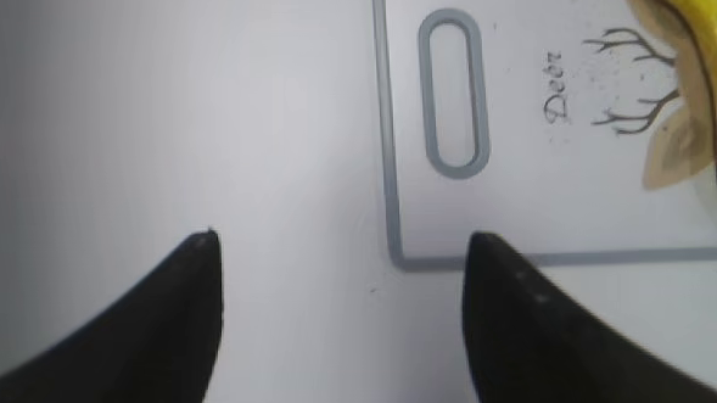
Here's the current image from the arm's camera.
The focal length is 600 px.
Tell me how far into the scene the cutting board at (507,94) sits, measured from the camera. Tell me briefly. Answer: The cutting board at (507,94) sits 38.5 cm from the camera.
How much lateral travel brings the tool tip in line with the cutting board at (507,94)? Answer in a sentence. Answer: The horizontal offset in the image from the tool tip to the cutting board at (507,94) is 11.0 cm right.
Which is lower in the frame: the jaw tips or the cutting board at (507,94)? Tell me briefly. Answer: The jaw tips are lower in the frame.
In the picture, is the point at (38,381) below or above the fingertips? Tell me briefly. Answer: The point at (38,381) appears below the fingertips in the picture.
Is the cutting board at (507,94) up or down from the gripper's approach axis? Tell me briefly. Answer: Move down.
